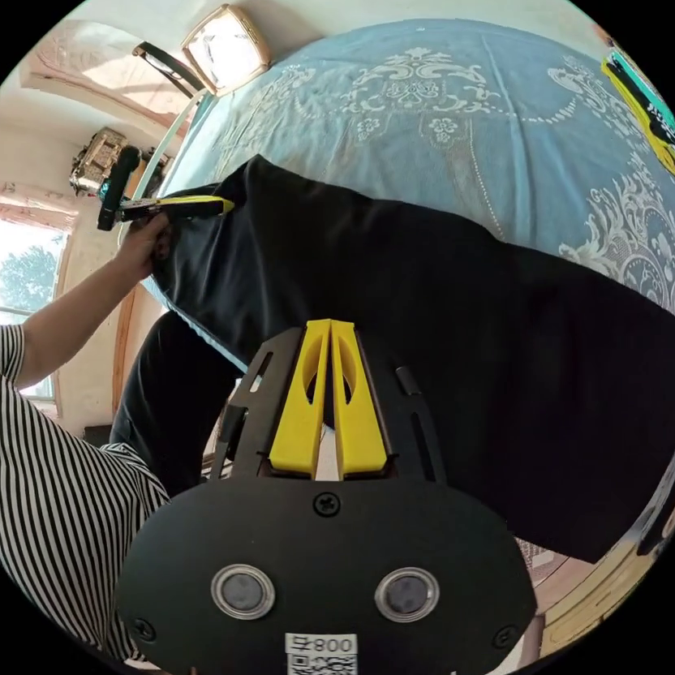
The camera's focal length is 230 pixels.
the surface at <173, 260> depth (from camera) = 444 mm
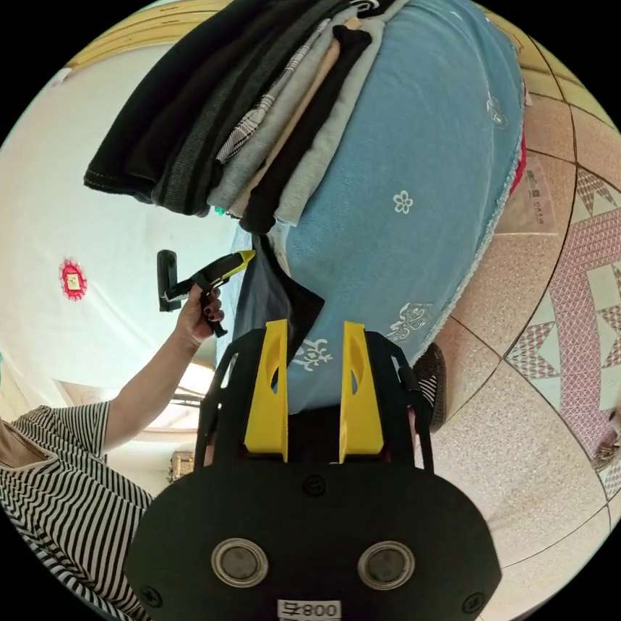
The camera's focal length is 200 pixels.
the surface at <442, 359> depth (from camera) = 684 mm
